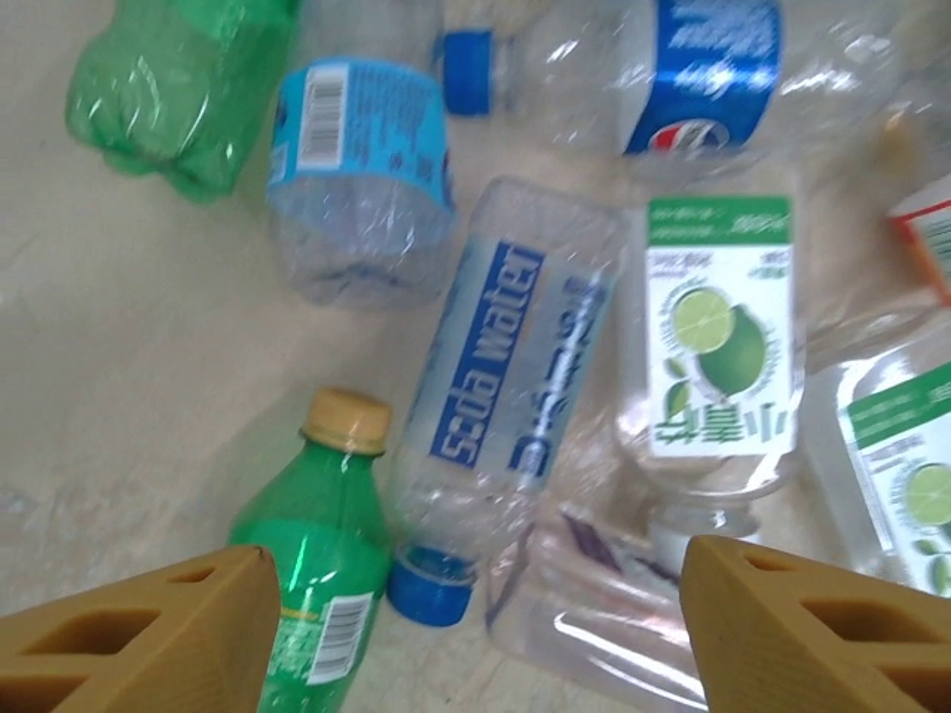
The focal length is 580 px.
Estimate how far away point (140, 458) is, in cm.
24.8
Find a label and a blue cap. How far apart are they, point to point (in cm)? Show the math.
Label: at (718, 251), depth ~ 20.5 cm
Blue cap: at (431, 583), depth ~ 21.0 cm
Offset in the image plane ~ 15.7 cm
Depth offset = 21.0 - 20.5 = 0.5 cm
Distance = sqrt(offset in the image plane**2 + depth offset**2) = sqrt(15.7**2 + 0.5**2) = 15.7 cm
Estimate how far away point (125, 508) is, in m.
0.249
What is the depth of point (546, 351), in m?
0.189
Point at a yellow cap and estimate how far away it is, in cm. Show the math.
Location: (348, 422)
Edges: (311, 409), (387, 434)
Apparent size = sqrt((387 - 311)**2 + (434 - 409)**2) = 80 px
Physical size ~ 2.9 cm
Depth = focal length * physical size / apparent size = 580 * 2.9 / 80 = 21.0 cm
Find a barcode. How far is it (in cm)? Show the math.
Location: (345, 617)
Edges: (327, 680), (352, 597)
Apparent size = sqrt((352 - 327)**2 + (680 - 597)**2) = 87 px
Physical size ~ 3.0 cm
Depth = focal length * physical size / apparent size = 580 * 3.0 / 87 = 20.0 cm
